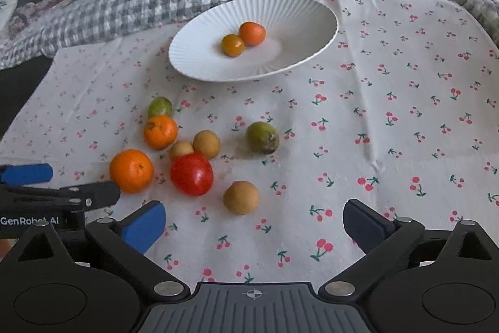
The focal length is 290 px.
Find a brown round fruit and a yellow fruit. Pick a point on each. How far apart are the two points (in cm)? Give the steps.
Brown round fruit: pixel (179, 149), depth ≈ 25.9 cm
Yellow fruit: pixel (240, 198), depth ≈ 21.6 cm
Difference in the image plane ≈ 6.7 cm
Depth difference = 25.9 - 21.6 = 4.3 cm
Total distance = √(difference in the image plane² + depth difference²) = √(6.7² + 4.3²) = 8.0 cm
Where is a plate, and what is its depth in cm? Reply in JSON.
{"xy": [301, 25], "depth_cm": 36.7}
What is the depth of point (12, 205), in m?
0.110
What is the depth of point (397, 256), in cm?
6.6
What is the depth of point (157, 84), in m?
0.368
